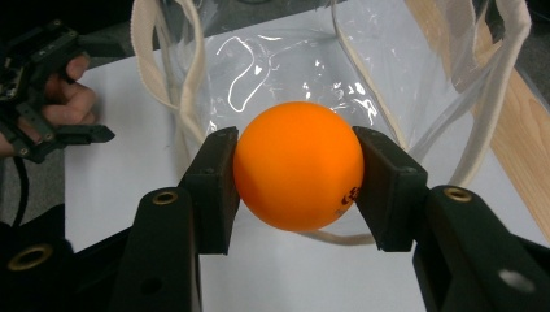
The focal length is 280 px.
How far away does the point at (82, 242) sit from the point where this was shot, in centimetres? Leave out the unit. 31.5
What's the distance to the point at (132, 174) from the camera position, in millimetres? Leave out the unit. 338
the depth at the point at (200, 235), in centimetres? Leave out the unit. 7.9
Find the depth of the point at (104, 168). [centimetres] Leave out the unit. 34.4
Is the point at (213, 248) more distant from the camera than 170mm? no
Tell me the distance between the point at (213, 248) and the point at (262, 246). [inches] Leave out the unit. 9.0
